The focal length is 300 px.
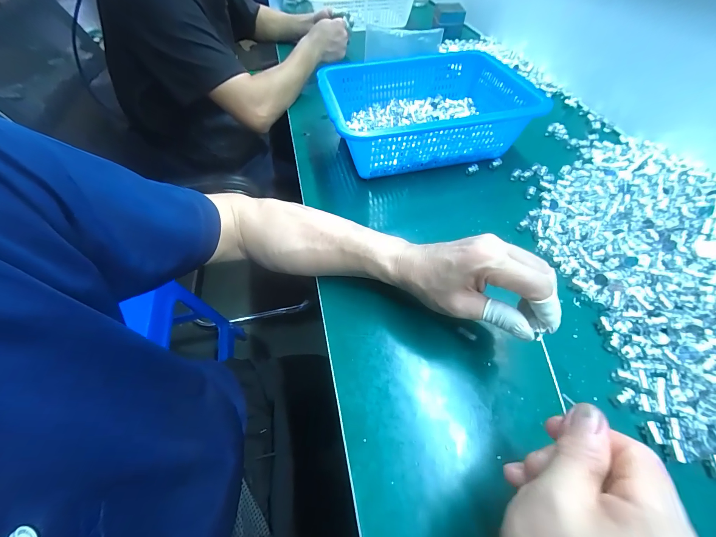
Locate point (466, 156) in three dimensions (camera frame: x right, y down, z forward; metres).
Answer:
(0.167, -0.174, 0.468)

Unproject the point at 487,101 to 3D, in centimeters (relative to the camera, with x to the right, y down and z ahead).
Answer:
(23.0, -29.7, 53.6)

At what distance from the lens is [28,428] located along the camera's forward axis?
16.0cm

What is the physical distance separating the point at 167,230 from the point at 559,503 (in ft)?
1.090

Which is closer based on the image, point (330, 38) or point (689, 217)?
point (689, 217)

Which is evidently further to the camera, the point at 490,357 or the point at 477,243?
the point at 490,357

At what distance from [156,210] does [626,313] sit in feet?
1.523

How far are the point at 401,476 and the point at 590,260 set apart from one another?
31.1cm

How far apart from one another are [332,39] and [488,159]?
0.453 metres

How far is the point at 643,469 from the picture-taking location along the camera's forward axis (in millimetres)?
154

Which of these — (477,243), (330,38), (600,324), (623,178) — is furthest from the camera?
(330,38)

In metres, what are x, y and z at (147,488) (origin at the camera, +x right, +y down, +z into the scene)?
(-0.164, 0.171, 0.234)

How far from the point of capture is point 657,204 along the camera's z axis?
14.11 inches

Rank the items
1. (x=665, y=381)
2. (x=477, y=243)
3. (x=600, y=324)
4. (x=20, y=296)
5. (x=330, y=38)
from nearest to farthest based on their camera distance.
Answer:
(x=20, y=296) < (x=477, y=243) < (x=665, y=381) < (x=600, y=324) < (x=330, y=38)

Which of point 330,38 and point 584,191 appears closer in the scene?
point 584,191

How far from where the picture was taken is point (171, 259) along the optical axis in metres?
0.271

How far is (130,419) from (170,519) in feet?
0.309

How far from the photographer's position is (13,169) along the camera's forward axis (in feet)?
0.566

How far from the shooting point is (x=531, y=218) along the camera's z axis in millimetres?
405

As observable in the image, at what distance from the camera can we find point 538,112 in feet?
1.310

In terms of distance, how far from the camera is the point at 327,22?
2.094 feet

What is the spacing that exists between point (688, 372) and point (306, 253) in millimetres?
374

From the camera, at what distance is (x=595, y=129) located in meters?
0.537
